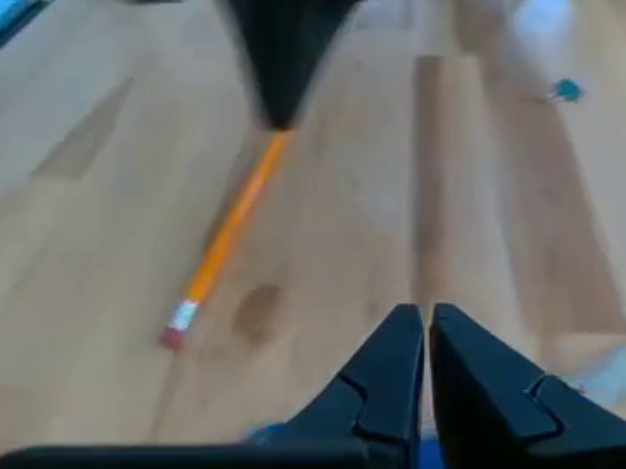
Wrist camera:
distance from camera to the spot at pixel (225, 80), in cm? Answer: Somewhere near 38.5 cm.
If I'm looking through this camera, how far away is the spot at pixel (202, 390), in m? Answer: Maybe 0.218 m.
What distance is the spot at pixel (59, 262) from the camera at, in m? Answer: It's about 0.277 m away.
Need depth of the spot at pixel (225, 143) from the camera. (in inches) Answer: That's 13.1 in.
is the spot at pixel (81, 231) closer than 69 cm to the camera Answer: Yes.
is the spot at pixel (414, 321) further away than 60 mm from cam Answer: Yes.
